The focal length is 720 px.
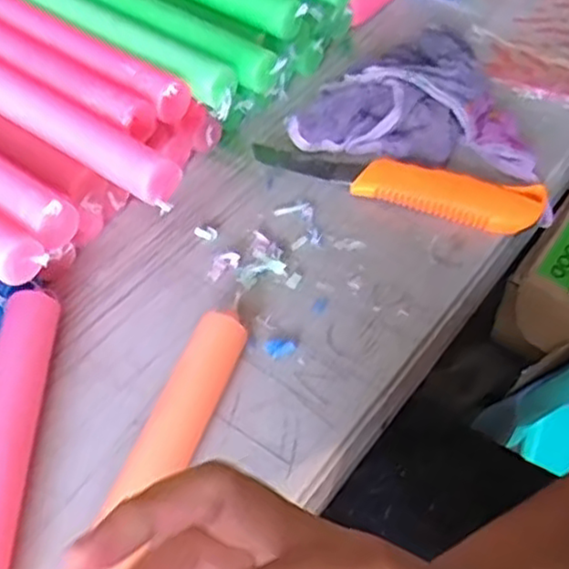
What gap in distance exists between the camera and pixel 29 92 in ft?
1.555

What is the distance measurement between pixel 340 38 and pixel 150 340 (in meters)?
0.334

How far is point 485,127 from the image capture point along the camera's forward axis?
50.4cm

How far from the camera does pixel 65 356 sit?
0.436m

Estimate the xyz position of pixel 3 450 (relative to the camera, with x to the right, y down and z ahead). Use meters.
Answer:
(-0.143, 0.085, 0.377)

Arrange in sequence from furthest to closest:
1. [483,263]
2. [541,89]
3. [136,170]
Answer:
[541,89], [483,263], [136,170]

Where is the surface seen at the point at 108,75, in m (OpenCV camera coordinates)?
(-0.112, -0.133, 0.477)

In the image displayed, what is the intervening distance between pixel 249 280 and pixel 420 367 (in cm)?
11.9

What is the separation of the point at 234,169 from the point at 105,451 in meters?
0.223

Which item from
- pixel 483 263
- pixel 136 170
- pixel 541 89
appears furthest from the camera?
pixel 541 89

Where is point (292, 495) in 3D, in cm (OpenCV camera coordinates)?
(0.4, 11.6, 39.0)

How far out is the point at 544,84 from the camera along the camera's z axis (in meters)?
0.556

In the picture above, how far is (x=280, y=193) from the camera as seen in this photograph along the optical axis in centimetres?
50.3

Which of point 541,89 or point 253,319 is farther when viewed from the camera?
point 541,89

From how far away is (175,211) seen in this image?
0.501 m

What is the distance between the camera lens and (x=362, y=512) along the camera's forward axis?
0.564m

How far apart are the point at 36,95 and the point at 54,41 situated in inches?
2.29

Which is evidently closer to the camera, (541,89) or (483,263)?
(483,263)

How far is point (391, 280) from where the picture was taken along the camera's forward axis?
456 mm

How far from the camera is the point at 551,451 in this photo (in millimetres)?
755

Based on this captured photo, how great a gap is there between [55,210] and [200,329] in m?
0.100

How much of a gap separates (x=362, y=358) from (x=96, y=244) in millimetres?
194

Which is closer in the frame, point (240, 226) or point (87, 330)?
point (87, 330)
